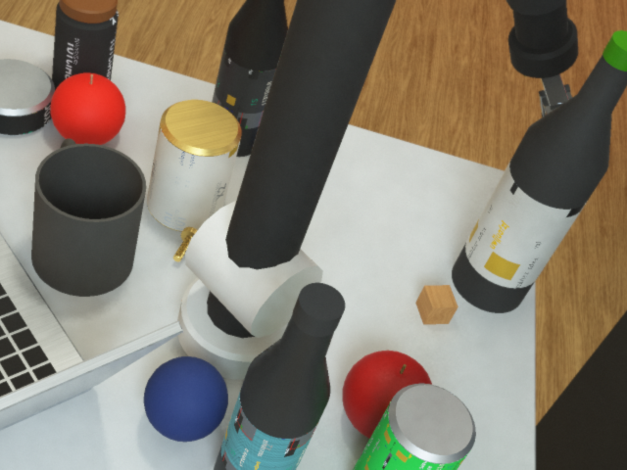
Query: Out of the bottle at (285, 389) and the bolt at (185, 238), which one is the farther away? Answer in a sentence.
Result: The farther one is the bolt.
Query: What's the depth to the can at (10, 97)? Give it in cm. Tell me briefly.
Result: 94.0 cm from the camera.
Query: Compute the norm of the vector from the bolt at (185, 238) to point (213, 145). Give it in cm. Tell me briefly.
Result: 10.2 cm
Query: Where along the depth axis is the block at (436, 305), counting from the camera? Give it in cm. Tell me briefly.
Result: 90.6 cm.
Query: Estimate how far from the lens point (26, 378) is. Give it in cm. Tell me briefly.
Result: Around 76.3 cm.
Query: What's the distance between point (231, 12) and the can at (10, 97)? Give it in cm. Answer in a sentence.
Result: The distance is about 152.7 cm.
